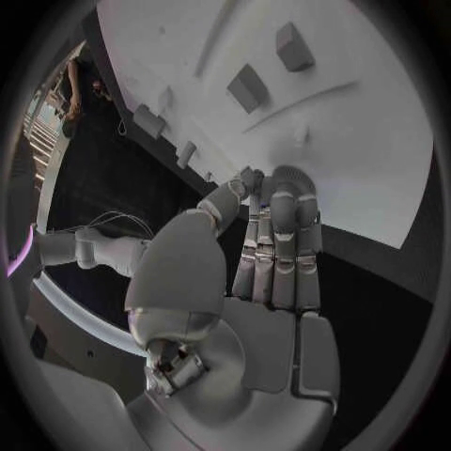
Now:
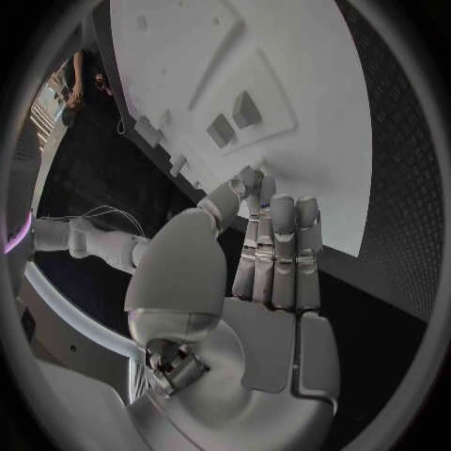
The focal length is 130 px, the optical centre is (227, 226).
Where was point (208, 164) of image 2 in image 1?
[222, 149]
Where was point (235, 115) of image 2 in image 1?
[281, 49]
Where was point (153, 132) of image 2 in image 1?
[154, 120]
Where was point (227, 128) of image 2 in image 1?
[259, 84]
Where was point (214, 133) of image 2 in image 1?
[241, 92]
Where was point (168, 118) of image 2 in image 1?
[170, 98]
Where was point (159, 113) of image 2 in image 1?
[158, 94]
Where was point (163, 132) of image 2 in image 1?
[164, 118]
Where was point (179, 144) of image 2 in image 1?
[186, 128]
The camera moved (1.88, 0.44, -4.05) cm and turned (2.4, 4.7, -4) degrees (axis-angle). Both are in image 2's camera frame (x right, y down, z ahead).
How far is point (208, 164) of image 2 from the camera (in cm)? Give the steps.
In image 1: (222, 149)
Lens distortion: too large to triangulate
Estimated depth: about 22.6 cm
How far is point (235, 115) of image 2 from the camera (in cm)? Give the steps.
In image 1: (281, 49)
Lens distortion: too large to triangulate
Estimated depth: about 7.5 cm
